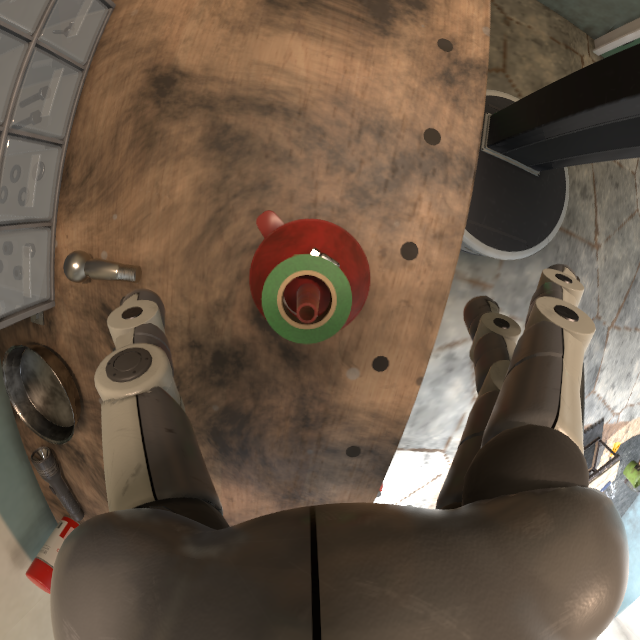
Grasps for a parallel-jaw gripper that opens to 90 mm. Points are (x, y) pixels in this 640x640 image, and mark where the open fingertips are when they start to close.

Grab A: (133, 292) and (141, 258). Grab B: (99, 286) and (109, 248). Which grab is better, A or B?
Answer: B

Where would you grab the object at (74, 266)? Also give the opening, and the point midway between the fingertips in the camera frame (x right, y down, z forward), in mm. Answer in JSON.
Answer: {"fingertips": [[106, 247], [108, 288]], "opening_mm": 45, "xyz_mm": [-228, -55, 285]}

